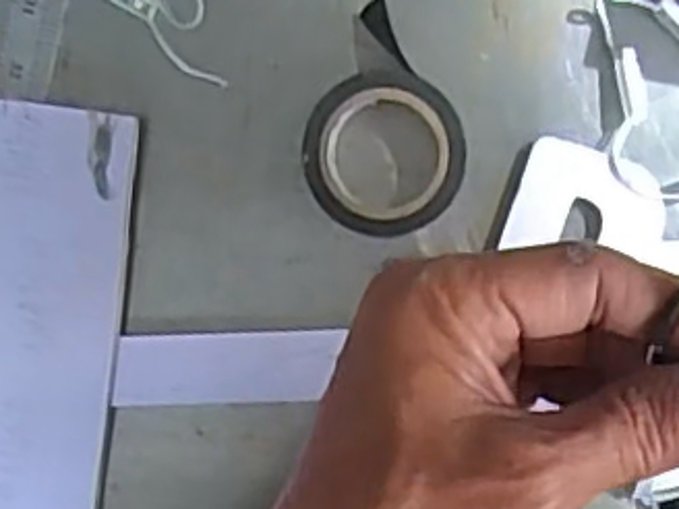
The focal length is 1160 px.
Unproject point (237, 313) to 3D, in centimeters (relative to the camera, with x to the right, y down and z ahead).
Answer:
(-4.1, 2.4, 46.3)

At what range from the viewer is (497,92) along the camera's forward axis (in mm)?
447

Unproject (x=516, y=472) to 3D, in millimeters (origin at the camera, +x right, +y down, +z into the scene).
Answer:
(39, 48, 250)

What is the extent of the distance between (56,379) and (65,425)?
1.9cm

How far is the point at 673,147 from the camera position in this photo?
437 millimetres

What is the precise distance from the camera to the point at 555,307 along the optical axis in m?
0.274

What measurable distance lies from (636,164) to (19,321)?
0.250 meters

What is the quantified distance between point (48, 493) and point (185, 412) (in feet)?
0.216

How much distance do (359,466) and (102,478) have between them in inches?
9.72

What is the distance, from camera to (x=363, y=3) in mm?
452

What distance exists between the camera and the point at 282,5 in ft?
1.496

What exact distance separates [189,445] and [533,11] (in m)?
0.217

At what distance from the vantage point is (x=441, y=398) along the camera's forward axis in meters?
0.261

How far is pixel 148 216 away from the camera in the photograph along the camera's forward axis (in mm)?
469

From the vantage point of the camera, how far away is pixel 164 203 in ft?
1.536

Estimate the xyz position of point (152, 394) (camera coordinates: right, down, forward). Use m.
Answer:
(-0.076, 0.057, 0.472)

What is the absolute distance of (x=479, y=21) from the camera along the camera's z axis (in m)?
0.446
